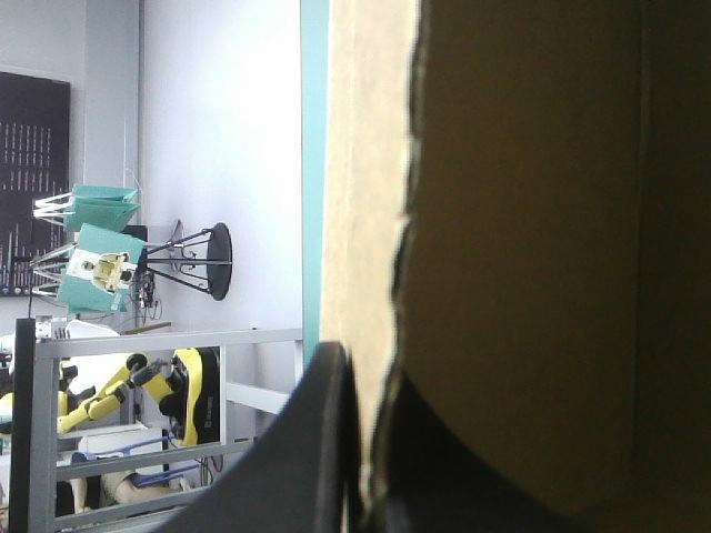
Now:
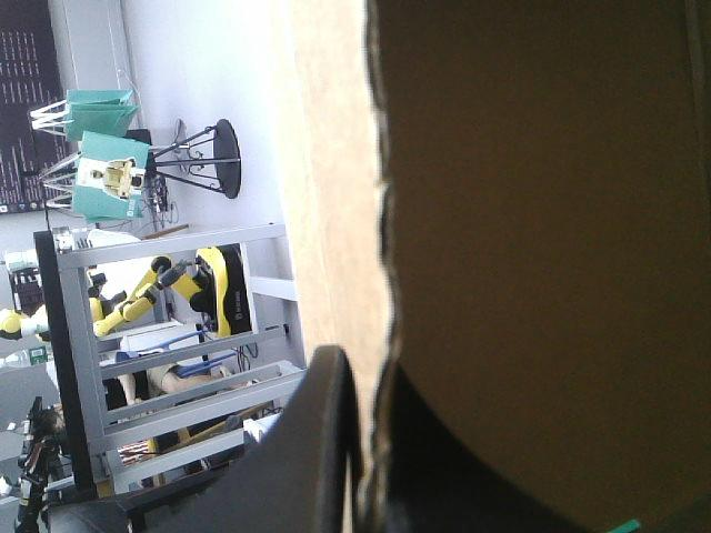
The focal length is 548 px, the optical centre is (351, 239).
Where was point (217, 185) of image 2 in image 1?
[205, 286]
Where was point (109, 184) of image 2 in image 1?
[98, 277]
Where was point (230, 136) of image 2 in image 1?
[225, 239]
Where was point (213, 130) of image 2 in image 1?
[210, 232]
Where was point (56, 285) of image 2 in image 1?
[27, 375]
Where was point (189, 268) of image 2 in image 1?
[164, 368]
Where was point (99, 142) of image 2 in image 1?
[96, 235]
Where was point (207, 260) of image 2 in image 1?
[184, 361]
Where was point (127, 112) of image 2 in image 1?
[128, 209]
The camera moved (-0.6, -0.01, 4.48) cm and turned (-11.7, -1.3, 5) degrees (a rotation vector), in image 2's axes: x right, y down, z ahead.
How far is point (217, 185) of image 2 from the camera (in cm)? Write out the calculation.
Same point in image 1: (205, 286)
Lens distortion: small
With the camera's turn undone = (205, 286) rotated by (11.7, 1.3, -5) degrees = (218, 186)
Shift in x = 218 − 217 = 1 px, too small to triangulate
Depth ≈ 364.4 cm
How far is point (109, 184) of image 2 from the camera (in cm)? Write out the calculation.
Same point in image 1: (98, 277)
Lens distortion: small
With the camera's turn undone = (98, 277) rotated by (11.7, 1.3, -5) degrees = (112, 186)
Shift in x = 112 − 109 = 3 px, too small to triangulate
Depth ≈ 335.6 cm
